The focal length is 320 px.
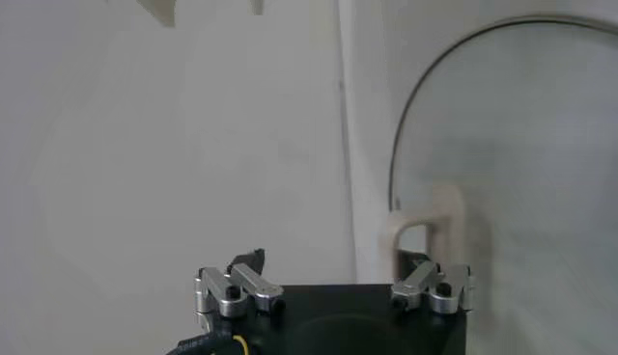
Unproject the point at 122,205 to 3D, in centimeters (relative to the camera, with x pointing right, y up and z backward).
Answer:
(-28.4, -3.8, -47.1)

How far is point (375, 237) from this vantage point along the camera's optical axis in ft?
1.359

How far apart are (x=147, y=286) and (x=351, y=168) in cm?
37.3

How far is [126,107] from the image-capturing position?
44.8cm

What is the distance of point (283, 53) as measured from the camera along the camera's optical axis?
1.534 feet

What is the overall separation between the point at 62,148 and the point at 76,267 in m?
0.181

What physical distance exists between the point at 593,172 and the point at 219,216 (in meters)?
0.452

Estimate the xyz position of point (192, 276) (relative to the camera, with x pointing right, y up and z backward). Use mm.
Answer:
(-191, -153, -505)

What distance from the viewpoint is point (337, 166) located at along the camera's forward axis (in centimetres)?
50.9

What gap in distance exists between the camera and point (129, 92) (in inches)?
17.51

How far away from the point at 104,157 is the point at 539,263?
51.6 cm

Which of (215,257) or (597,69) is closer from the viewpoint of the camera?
(597,69)

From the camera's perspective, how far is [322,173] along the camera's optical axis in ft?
1.664

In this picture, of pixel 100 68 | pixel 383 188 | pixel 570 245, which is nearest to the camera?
pixel 570 245

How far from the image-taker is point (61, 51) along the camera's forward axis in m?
0.423

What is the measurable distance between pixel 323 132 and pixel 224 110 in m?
0.153

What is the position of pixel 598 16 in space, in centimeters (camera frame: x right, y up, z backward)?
(11.3, 6.4, -12.4)

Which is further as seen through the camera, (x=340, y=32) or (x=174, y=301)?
(x=174, y=301)

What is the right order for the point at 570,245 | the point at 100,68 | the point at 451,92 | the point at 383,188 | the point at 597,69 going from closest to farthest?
the point at 597,69 < the point at 570,245 < the point at 451,92 < the point at 383,188 < the point at 100,68

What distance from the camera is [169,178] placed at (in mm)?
474

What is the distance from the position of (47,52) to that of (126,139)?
0.475ft

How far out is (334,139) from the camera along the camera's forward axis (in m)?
0.501
